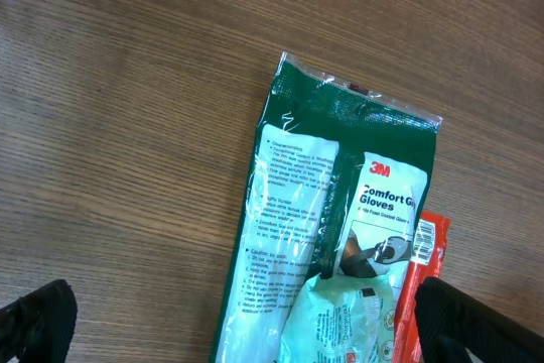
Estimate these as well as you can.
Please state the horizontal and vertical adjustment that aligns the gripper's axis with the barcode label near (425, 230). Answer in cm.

13.0 centimeters right / 6.4 centimeters down

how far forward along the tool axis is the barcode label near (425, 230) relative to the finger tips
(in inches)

5.0 inches

